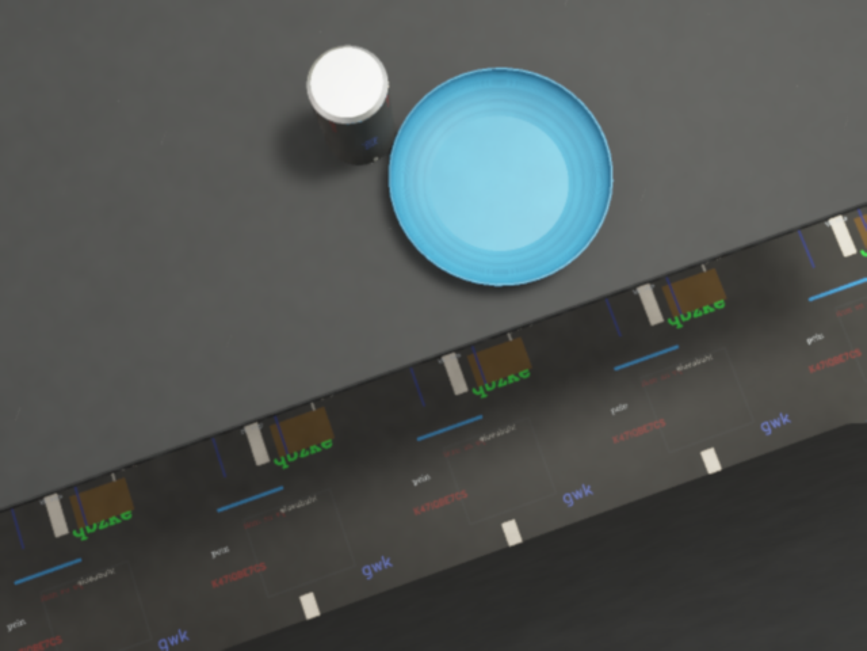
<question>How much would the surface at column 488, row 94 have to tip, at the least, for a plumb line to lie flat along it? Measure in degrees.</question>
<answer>64</answer>
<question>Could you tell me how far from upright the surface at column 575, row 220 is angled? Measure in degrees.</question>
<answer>67</answer>
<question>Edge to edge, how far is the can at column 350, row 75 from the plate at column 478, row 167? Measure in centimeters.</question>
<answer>0.5</answer>
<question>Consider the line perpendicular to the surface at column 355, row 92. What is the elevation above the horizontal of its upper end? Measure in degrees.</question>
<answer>90</answer>
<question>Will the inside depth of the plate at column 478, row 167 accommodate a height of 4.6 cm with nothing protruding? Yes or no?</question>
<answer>no</answer>
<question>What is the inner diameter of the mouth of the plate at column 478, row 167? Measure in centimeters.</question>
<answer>19.9</answer>
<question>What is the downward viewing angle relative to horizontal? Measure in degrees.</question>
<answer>83</answer>
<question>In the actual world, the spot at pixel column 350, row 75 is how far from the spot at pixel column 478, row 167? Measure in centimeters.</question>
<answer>16.7</answer>
